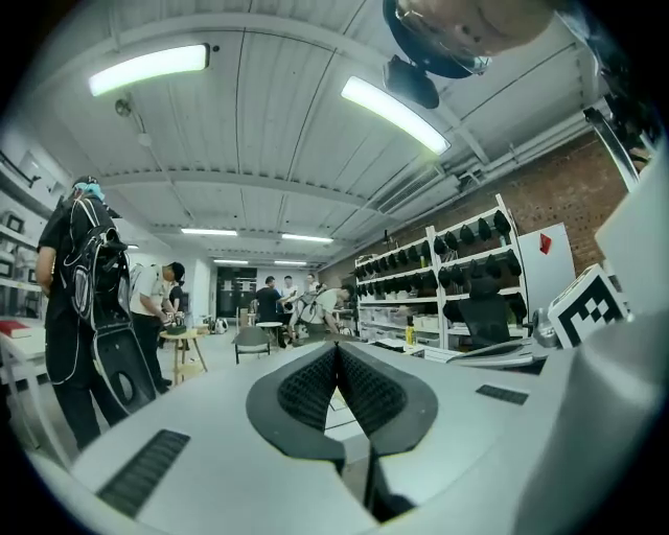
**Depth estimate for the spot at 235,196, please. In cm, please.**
Around 254.5 cm.

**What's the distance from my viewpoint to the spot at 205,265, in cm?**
453.5 cm or so.

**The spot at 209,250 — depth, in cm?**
465.3 cm or so.

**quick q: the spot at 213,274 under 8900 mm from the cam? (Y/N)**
Y.

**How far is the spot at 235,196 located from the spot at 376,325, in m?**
That's roughly 3.786 m.

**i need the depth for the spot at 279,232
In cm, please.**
The camera is 427.8 cm from the spot at 279,232.

